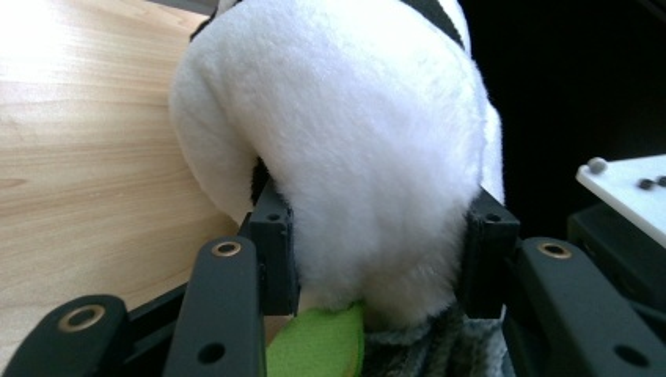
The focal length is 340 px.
Looking through the camera, the spot at (258, 225) is about 0.078 m away.
The distance between the lens and the spot at (165, 150) is 0.225 m.
Comparing the spot at (365, 278) and the spot at (113, 102), the smaller distance from the camera belongs to the spot at (365, 278).
